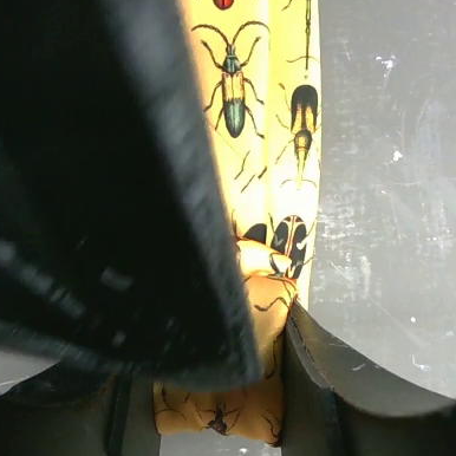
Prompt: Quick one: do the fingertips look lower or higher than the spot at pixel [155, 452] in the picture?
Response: higher

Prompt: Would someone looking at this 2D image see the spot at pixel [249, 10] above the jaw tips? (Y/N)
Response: Y

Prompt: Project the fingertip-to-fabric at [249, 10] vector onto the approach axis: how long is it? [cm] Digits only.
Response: 5.5

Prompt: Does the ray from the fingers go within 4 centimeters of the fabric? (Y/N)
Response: N

